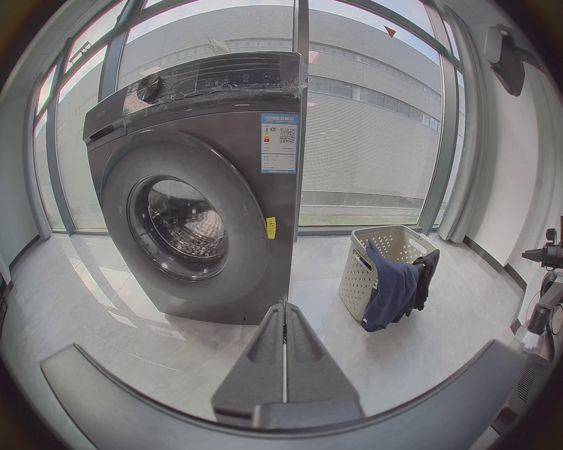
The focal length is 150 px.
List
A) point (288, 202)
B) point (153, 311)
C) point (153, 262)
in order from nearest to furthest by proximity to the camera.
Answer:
point (288, 202) → point (153, 262) → point (153, 311)

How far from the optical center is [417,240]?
1.889ft

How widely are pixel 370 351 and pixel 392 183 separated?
1274 millimetres

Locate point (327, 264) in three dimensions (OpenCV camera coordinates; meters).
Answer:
(0.292, 0.251, 0.914)

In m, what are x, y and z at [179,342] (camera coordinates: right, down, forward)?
(-0.409, 0.478, 0.450)

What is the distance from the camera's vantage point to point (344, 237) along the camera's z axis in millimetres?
1202

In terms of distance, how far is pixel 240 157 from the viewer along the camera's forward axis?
0.262 m

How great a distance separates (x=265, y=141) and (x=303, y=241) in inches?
37.62

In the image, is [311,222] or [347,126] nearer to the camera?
[347,126]

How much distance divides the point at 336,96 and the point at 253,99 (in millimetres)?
985

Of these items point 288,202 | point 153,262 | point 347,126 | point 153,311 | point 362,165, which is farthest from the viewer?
point 362,165

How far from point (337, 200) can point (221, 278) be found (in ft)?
3.489

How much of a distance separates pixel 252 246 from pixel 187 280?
0.845 feet

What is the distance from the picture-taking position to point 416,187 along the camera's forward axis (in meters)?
1.162

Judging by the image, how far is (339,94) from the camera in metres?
0.801

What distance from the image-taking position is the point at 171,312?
1.719 ft

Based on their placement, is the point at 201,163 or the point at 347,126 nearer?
the point at 201,163

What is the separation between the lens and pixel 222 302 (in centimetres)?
39.9

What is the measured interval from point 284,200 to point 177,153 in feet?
0.721

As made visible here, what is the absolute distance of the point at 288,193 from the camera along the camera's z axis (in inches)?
11.90

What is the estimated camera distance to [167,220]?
0.394 metres

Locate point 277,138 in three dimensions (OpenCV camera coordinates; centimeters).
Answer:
(-0.6, -15.5, 25.1)

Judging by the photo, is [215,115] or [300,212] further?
[300,212]
